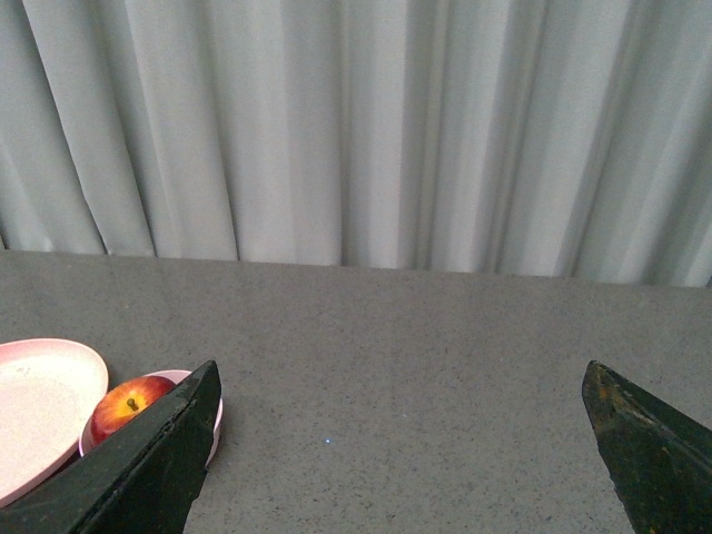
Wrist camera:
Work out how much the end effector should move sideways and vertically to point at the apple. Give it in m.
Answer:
0.194 to the left, then 0.206 down
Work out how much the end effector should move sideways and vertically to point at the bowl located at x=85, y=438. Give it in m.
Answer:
0.245 to the left, then 0.248 down
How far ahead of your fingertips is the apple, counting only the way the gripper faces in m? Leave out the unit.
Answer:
0.194
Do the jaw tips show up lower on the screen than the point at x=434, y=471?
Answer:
no
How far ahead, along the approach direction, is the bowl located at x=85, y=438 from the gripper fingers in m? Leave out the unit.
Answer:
0.182
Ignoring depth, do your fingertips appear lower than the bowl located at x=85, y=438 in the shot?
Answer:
no
